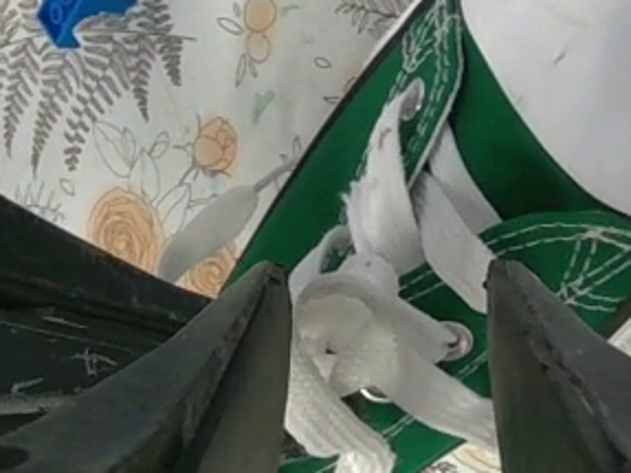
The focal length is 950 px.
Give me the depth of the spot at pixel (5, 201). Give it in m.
Approximately 0.165 m.
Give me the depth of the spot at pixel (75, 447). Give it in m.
Approximately 0.082 m.
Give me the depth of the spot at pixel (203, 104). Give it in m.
Approximately 0.301 m.
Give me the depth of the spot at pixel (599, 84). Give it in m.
Approximately 0.170 m.
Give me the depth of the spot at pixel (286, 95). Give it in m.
Approximately 0.277 m.
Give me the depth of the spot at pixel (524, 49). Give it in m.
Approximately 0.180 m.
